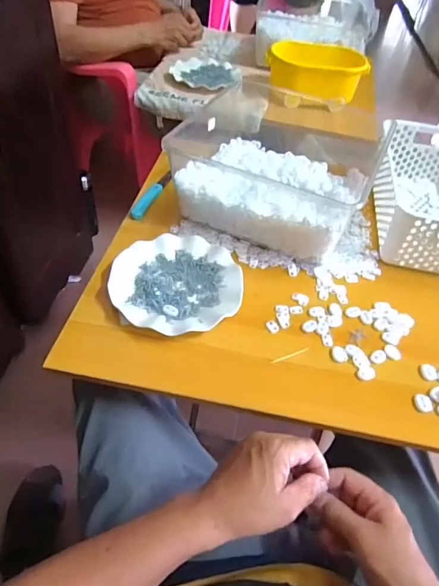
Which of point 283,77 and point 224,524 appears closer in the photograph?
point 224,524

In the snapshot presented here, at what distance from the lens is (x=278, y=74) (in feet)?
3.34

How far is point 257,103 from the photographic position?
1.04 m

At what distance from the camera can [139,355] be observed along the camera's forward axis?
521 millimetres

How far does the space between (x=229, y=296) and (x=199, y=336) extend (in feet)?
0.25

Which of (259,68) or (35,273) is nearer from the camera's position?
(35,273)

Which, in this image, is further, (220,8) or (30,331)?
(220,8)

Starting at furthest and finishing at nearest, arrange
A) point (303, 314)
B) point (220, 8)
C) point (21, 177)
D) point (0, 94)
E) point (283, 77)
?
point (220, 8)
point (283, 77)
point (21, 177)
point (0, 94)
point (303, 314)

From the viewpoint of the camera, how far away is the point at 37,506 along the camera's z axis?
771 mm

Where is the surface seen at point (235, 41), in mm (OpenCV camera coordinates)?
(48, -760, 1265)

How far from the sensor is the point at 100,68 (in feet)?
3.65

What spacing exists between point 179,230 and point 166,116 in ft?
1.58

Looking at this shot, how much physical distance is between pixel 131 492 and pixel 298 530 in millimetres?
193

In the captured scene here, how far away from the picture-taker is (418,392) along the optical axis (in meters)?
0.52

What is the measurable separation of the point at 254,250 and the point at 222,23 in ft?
6.77

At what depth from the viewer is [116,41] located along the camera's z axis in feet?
3.66

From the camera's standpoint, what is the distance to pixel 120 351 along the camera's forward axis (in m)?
0.52

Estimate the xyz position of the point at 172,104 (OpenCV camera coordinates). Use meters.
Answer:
(-0.114, -0.455, 1.009)

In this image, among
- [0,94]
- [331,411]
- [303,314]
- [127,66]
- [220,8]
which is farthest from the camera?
[220,8]

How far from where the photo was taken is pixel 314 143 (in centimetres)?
156.6

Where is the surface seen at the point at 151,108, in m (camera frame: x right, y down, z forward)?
(-0.166, -0.452, 1.026)

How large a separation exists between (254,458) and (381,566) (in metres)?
0.14

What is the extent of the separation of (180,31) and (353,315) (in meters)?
0.96
